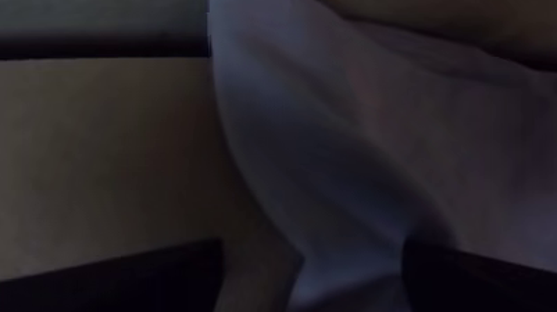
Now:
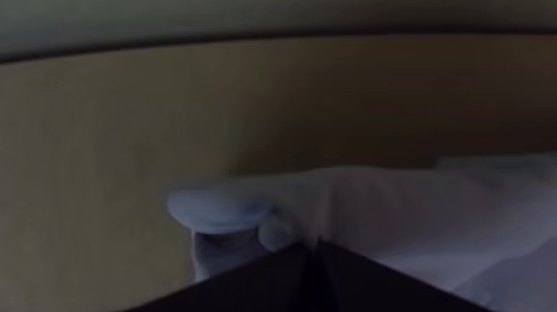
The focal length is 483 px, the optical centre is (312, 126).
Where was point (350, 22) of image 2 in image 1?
[418, 26]
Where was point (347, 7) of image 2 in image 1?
[421, 0]
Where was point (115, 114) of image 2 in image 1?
out of view
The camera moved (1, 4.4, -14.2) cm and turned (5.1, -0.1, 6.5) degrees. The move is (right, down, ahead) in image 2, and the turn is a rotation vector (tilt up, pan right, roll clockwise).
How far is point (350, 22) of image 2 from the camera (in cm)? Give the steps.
Match in image 1: (418, 26)
Lens distortion: small
Corrected for the turn = (418, 26) rotated by (-5.1, 0.1, -6.5) degrees = (408, 59)
Shift in x = 408 - 350 = 58 px
Pixels from centre = 408 - 312 = 96 px
Depth = (focal length * move right - pixels from centre * move ahead) / shift = (483 * 1 - 96 * (-14.2)) / 58 = (483 - (-1363.2)) / 58 = 1846.2 / 58 = 31.8 cm
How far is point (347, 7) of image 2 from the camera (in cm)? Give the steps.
Match in image 1: (421, 0)
Lens distortion: too large to triangulate
Depth by eye ~ 30.1 cm
